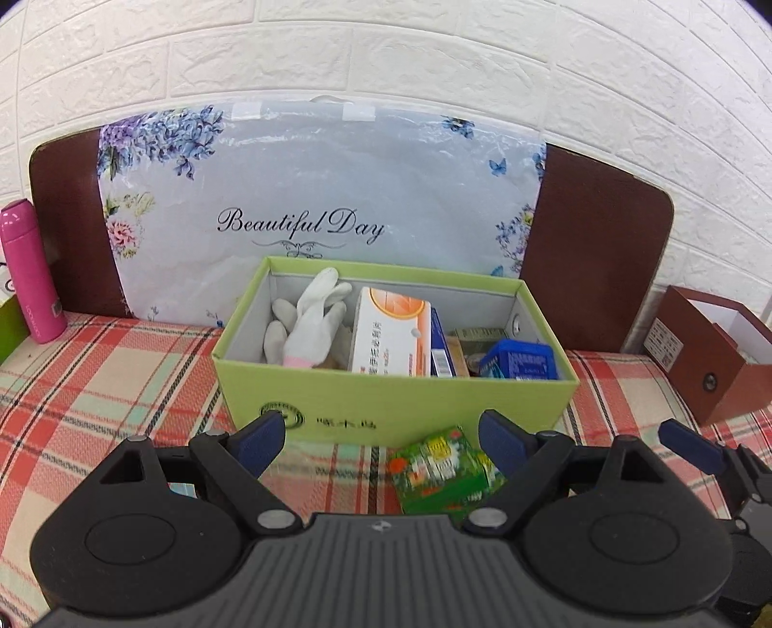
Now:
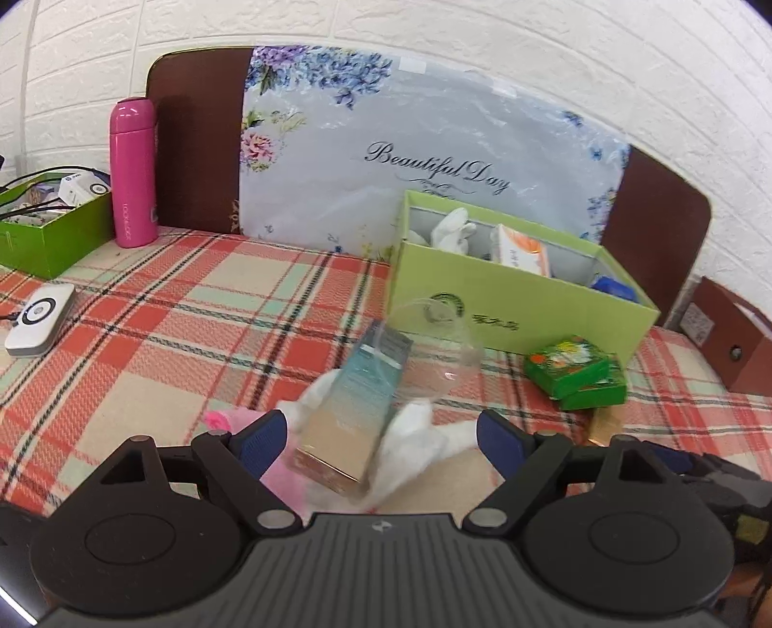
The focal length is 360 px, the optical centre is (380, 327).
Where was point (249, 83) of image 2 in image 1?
[100, 170]
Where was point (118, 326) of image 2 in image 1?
[23, 442]
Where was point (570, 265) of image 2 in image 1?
[479, 311]
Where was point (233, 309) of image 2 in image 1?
[105, 420]
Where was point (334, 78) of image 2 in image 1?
[170, 148]
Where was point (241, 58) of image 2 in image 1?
[91, 142]
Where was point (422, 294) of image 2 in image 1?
[252, 405]
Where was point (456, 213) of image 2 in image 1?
[322, 276]
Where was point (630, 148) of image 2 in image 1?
[548, 149]
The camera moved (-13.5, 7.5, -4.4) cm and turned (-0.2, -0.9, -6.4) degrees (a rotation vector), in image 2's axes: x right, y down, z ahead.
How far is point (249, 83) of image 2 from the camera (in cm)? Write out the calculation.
Match in image 1: (100, 170)
Lens distortion: too large to triangulate
Depth ~ 33.1 cm
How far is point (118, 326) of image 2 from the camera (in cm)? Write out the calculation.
Match in image 1: (23, 442)
Lens distortion: too large to triangulate
Depth ~ 26.0 cm
